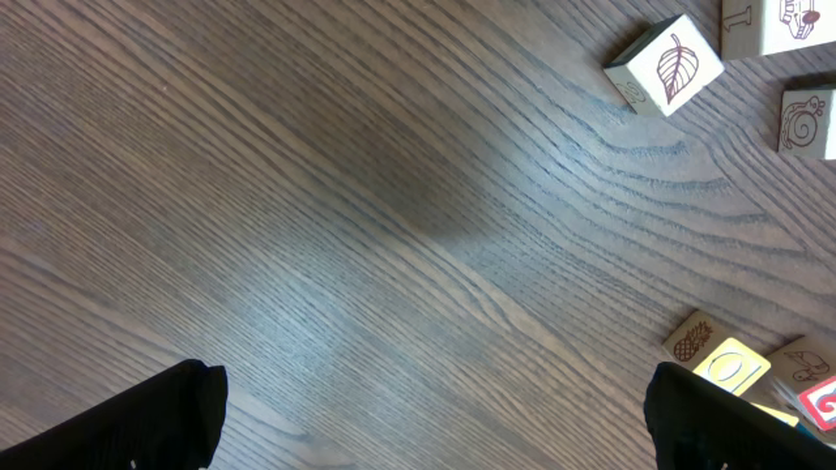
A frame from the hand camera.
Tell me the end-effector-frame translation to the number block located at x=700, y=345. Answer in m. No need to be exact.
0.15 metres to the right / 0.08 metres down / 0.11 metres forward
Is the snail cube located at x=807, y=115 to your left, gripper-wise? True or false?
false
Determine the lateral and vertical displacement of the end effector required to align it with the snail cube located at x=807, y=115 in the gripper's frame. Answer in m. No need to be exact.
0.18 metres to the right / 0.04 metres up
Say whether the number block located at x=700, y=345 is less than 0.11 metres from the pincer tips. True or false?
false
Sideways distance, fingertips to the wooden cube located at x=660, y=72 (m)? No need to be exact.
0.10 metres to the right
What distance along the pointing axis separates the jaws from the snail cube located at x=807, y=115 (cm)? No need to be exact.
12 centimetres
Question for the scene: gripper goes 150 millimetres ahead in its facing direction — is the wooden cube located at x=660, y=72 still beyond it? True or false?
false
